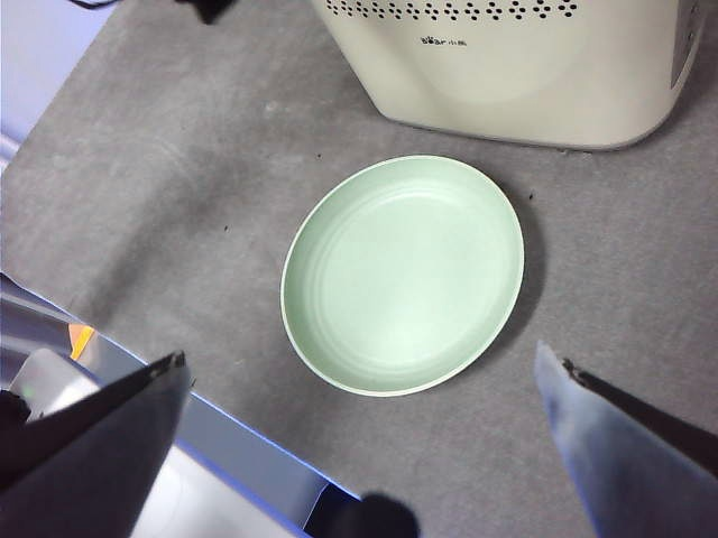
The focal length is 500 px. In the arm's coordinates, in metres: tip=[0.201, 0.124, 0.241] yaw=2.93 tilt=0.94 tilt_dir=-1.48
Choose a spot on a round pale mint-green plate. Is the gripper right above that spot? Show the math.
Round pale mint-green plate: pixel (405, 263)
Going straight down, the gripper lands at: (504, 475)
Error right in the image ≈ -0.056 m
Error up in the image ≈ 0.157 m
Image right, in the arm's axes = (cos(yaw), sin(yaw)) = (cos(2.93), sin(2.93)) = (-0.978, 0.210)
Image up, in the arm's axes = (-sin(yaw), cos(yaw)) = (-0.210, -0.978)
Move = error right × image right + error up × image up = -0.056 × (-0.978, 0.210) + 0.157 × (-0.210, -0.978) = (0.022, -0.165) m
New position = tip + move = (0.201, 0.124) + (0.022, -0.165) = (0.223, -0.041) m
Length of the move = √(0.022² + (-0.165)²) = 0.166 m
Lined up (within 0.02 m)? 0.166 ≥ 0.02, so no
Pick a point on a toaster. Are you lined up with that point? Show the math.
Toaster: pixel (567, 73)
Going straight down, the gripper lands at: (504, 475)
Error right in the image ≈ 0.079 m
Error up in the image ≈ 0.207 m
Image right, in the arm's axes = (cos(yaw), sin(yaw)) = (cos(2.93), sin(2.93)) = (-0.978, 0.210)
Image up, in the arm's axes = (-sin(yaw), cos(yaw)) = (-0.210, -0.978)
Move = error right × image right + error up × image up = 0.079 × (-0.978, 0.210) + 0.207 × (-0.210, -0.978) = (-0.121, -0.186) m
New position = tip + move = (0.201, 0.124) + (-0.121, -0.186) = (0.080, -0.062) m
Length of the move = √((-0.121)² + (-0.186)²) = 0.222 m
Lined up (within 0.02 m)? 0.222 ≥ 0.02, so no
